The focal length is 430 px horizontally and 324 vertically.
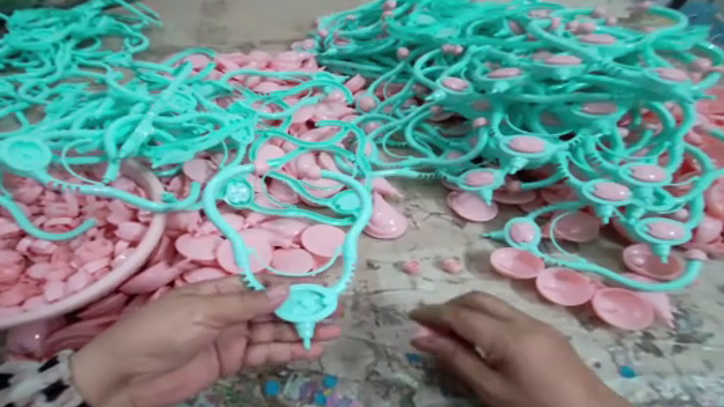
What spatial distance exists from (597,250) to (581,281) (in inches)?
2.40

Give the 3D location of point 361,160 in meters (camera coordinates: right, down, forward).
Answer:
(-0.003, -0.061, 0.456)

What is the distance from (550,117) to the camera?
43.6cm

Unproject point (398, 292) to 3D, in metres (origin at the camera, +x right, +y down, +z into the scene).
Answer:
(0.030, 0.106, 0.393)

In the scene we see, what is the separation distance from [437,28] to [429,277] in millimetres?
390

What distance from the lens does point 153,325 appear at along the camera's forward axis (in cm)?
21.1

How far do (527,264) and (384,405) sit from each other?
0.662 feet

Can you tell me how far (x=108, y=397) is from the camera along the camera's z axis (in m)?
0.199

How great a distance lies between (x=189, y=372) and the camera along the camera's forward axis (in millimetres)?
228

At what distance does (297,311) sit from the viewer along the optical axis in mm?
266

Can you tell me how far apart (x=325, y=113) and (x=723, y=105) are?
46.9 centimetres

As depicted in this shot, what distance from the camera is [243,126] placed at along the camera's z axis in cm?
42.2

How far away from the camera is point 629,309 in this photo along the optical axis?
400 millimetres

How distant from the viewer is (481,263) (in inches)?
16.76

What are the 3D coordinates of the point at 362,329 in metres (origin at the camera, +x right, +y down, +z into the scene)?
(-0.003, 0.141, 0.365)

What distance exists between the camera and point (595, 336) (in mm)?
388
